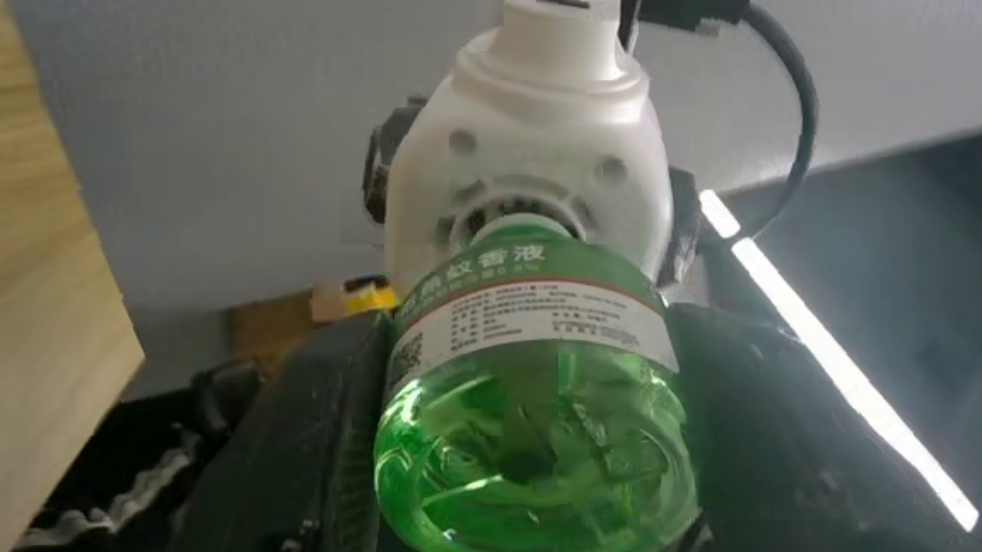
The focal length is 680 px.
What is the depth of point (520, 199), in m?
0.112
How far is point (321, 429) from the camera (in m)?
0.069
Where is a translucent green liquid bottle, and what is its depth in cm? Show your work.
Location: (531, 458)
Opposite edges: (381, 424), (669, 384)
Span in pixels = √((669 - 381)² + (424 - 384)²) = 291 px
Real span ≈ 3.3 cm
Depth = focal length · real span / span in pixels = 680 · 3.3 / 291 = 7.7 cm
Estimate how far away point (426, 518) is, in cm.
8.6
